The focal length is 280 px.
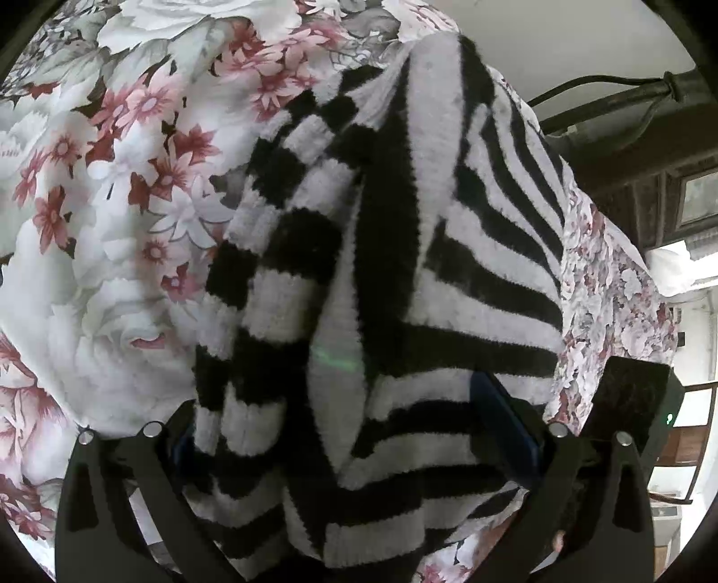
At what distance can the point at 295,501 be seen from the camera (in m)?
0.101

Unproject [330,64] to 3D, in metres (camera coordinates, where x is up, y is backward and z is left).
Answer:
(0.145, -0.125, 0.015)

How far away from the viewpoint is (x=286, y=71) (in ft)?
0.376

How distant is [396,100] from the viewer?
95 mm

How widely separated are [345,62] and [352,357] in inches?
6.84

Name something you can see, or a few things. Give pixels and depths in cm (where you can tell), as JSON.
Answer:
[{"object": "floral bedsheet", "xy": [90, 224]}, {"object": "striped knit garment", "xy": [382, 292], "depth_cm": 10.0}]

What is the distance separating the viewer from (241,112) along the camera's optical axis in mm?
113

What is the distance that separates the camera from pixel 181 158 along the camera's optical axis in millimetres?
103

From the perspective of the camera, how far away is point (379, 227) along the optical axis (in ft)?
0.323

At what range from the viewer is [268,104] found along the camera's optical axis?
11.8cm

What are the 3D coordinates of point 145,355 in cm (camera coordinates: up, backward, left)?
(-2.7, -10.3, 9.9)

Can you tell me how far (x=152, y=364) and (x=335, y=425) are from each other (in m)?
0.091

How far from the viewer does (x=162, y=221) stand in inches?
4.09

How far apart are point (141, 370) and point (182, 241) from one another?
0.066 metres
